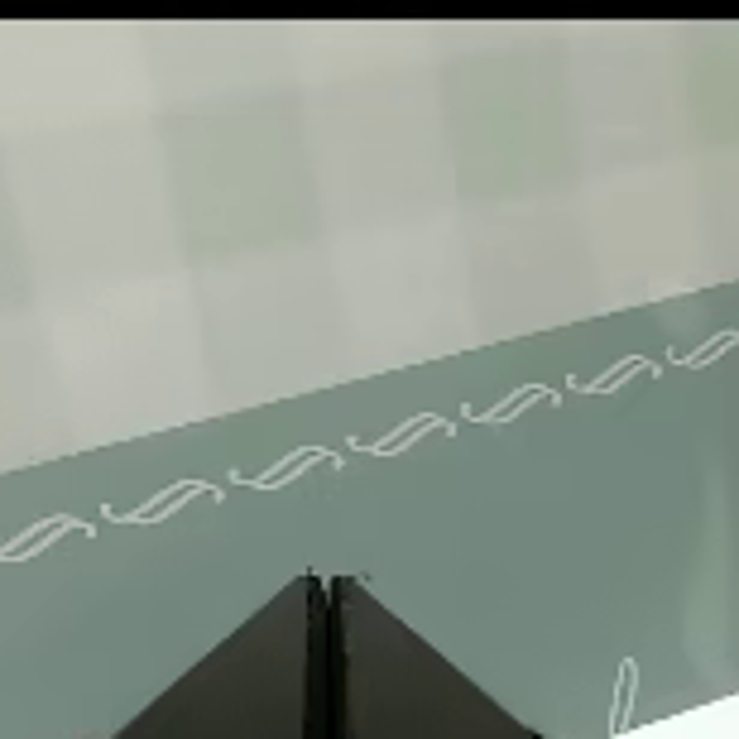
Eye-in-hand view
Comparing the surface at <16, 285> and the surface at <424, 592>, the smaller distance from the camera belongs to the surface at <16, 285>.
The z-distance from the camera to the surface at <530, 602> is 34.0 cm.
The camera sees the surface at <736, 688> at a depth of 37.0 cm.
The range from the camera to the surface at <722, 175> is 35.2 cm.
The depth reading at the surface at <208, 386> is 30.1 cm.
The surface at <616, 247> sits 34.2 cm from the camera.
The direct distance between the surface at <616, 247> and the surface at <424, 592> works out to 11.5 cm.
